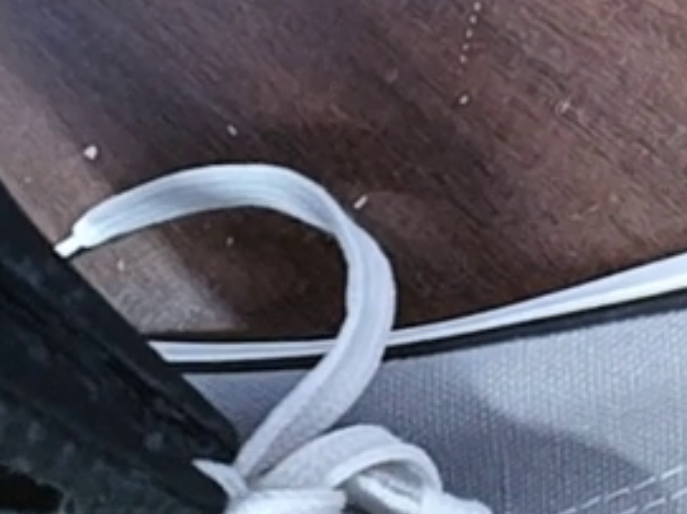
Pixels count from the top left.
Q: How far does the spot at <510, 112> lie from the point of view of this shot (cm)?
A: Approx. 13.8 cm.
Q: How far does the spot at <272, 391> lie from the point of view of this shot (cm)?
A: Approx. 12.3 cm.
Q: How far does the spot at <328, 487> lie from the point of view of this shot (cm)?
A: Approx. 9.3 cm.
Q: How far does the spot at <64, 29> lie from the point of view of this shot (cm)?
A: Approx. 17.1 cm.
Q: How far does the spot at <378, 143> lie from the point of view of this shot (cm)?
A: Approx. 14.6 cm.
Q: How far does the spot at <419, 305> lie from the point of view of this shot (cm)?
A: Approx. 14.3 cm.
